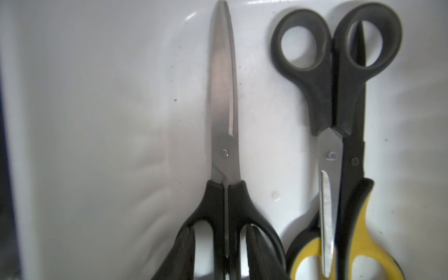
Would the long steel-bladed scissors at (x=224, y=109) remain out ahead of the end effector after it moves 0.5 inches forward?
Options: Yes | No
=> Yes
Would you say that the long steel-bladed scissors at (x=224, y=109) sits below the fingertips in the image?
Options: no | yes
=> no
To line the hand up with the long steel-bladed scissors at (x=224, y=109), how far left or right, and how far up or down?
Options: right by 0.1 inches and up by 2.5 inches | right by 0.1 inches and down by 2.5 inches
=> right by 0.1 inches and up by 2.5 inches
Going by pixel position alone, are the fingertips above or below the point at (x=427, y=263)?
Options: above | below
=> above
